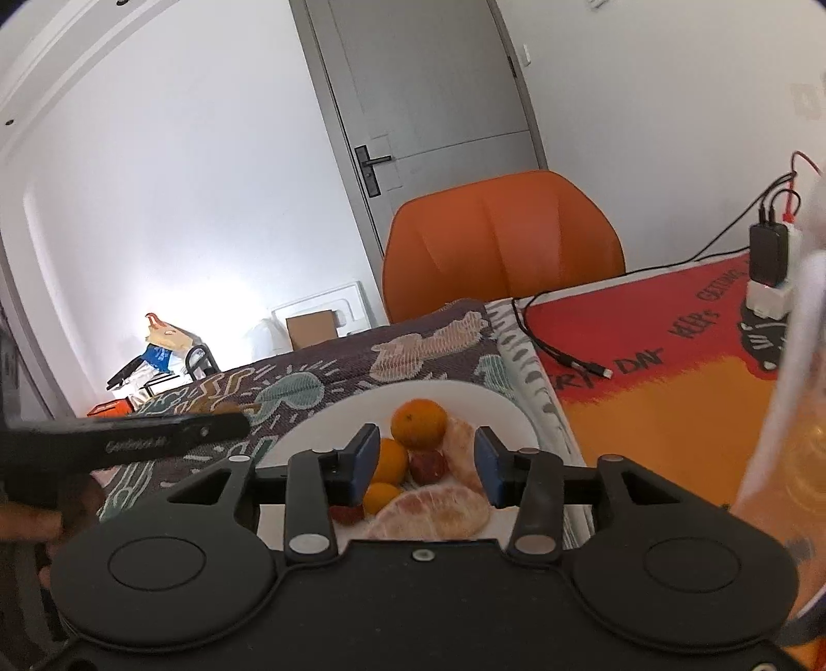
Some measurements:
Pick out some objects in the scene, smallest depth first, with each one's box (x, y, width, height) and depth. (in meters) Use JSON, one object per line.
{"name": "peeled pomelo segment", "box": [364, 484, 127, 57], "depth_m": 0.208}
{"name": "orange fruit", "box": [362, 483, 40, 32], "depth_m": 0.229}
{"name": "peeled pomelo segment", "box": [441, 416, 43, 78], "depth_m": 0.244}
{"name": "dark red fruit", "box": [409, 451, 40, 35], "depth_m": 0.245}
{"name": "orange fruit", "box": [371, 438, 37, 47], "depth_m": 0.247}
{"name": "orange fruit", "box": [391, 399, 57, 52], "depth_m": 0.268}
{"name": "white plate", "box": [258, 380, 280, 170], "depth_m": 0.306}
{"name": "orange chair", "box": [383, 171, 242, 152], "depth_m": 0.742}
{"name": "gray door", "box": [307, 0, 231, 248], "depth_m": 1.414}
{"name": "blue plastic bag", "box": [141, 344, 30, 29], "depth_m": 1.648}
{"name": "brown cardboard box", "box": [286, 310, 52, 40], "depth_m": 1.775}

